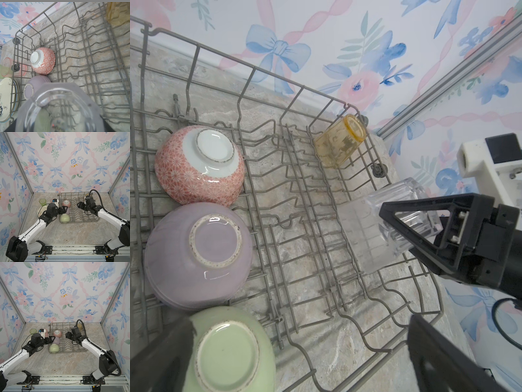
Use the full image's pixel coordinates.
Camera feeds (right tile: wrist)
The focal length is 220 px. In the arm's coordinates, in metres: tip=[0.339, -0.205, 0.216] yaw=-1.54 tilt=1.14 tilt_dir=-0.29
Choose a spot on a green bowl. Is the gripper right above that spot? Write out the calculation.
Green bowl: pixel (229, 353)
Where the gripper would land: (213, 341)
Gap right in the image ≈ 0.014 m
Gap up in the image ≈ -0.008 m
Image right, in the arm's axes = (cos(yaw), sin(yaw)) = (cos(-1.54), sin(-1.54)) = (0.031, -1.000)
Image up, in the arm's axes = (-sin(yaw), cos(yaw)) = (1.000, 0.031)
Move = gap right × image right + gap up × image up = 0.014 × (0.031, -1.000) + (-0.008) × (1.000, 0.031) = (-0.008, -0.014) m
Target = tip + move = (0.339, -0.205) + (-0.008, -0.014) = (0.331, -0.219) m
Distance to move = √((-0.008)² + (-0.014)²) = 0.016 m
Lined up (within 0.02 m)? 0.016 < 0.02, so yes
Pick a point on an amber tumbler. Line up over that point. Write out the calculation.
Amber tumbler: pixel (340, 140)
Where the gripper would land: (213, 341)
Gap right in the image ≈ 0.196 m
Gap up in the image ≈ 0.339 m
Image right, in the arm's axes = (cos(yaw), sin(yaw)) = (cos(-1.54), sin(-1.54)) = (0.031, -1.000)
Image up, in the arm's axes = (-sin(yaw), cos(yaw)) = (1.000, 0.031)
Move = gap right × image right + gap up × image up = 0.196 × (0.031, -1.000) + 0.339 × (1.000, 0.031) = (0.345, -0.185) m
Target = tip + move = (0.339, -0.205) + (0.345, -0.185) = (0.684, -0.390) m
Distance to move = √(0.345² + (-0.185)²) = 0.391 m
Lined up before moving (within 0.02 m)? 0.391 ≥ 0.02, so no
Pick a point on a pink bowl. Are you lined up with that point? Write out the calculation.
Pink bowl: pixel (198, 166)
Where the gripper would land: (213, 341)
Gap right in the image ≈ -0.045 m
Gap up in the image ≈ 0.166 m
Image right, in the arm's axes = (cos(yaw), sin(yaw)) = (cos(-1.54), sin(-1.54)) = (0.031, -1.000)
Image up, in the arm's axes = (-sin(yaw), cos(yaw)) = (1.000, 0.031)
Move = gap right × image right + gap up × image up = -0.045 × (0.031, -1.000) + 0.166 × (1.000, 0.031) = (0.165, 0.050) m
Target = tip + move = (0.339, -0.205) + (0.165, 0.050) = (0.504, -0.155) m
Distance to move = √(0.165² + 0.050²) = 0.172 m
Lined up (within 0.02 m)? 0.172 ≥ 0.02, so no
